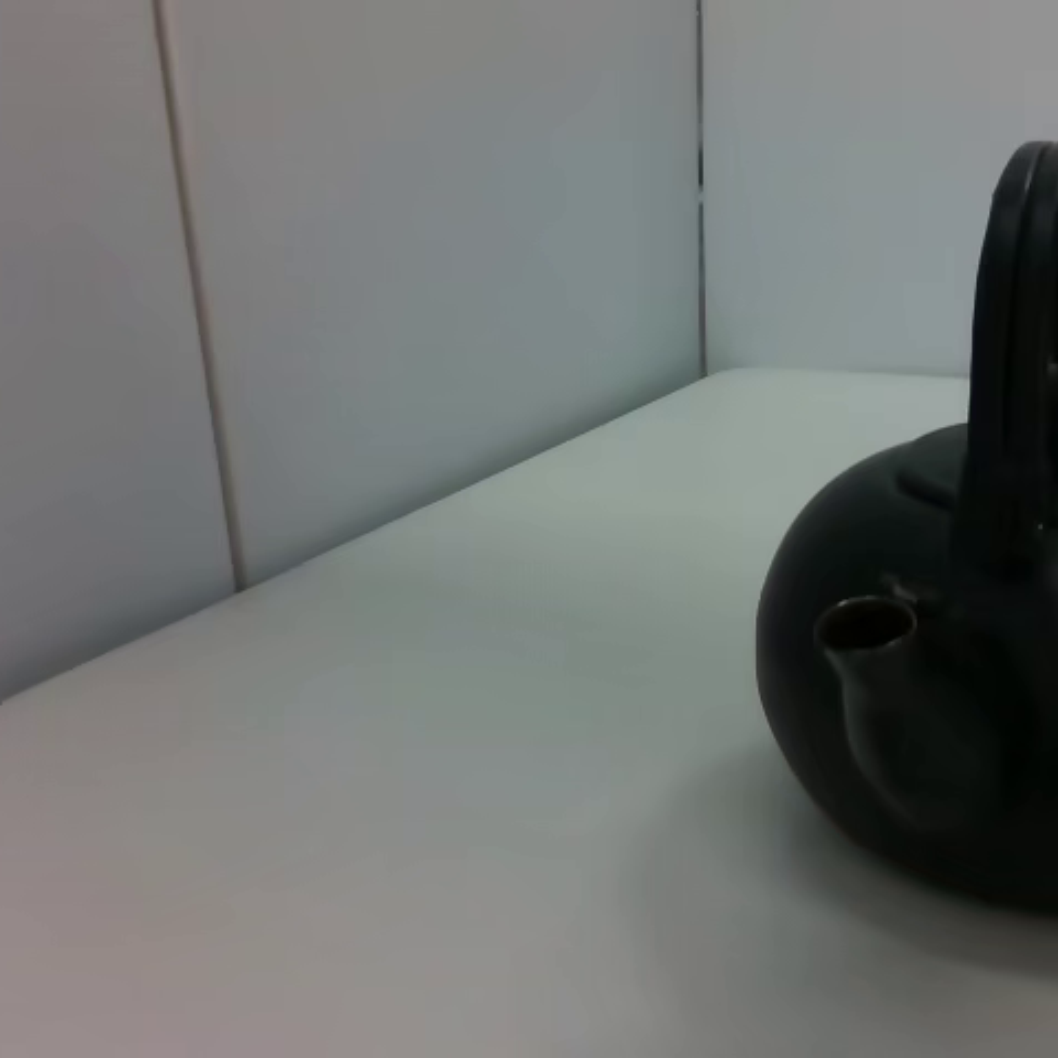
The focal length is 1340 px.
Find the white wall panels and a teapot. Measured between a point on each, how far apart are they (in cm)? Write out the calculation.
White wall panels: at (305, 289), depth ~ 51.5 cm
Teapot: at (1030, 664), depth ~ 25.0 cm
Difference in the image plane ~ 21.7 cm
Depth difference = 51.5 - 25.0 = 26.5 cm
Total distance = sqrt(difference in the image plane**2 + depth difference**2) = sqrt(21.7**2 + 26.5**2) = 34.3 cm
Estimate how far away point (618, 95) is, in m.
0.69
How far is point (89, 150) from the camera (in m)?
0.43
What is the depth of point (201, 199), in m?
0.47
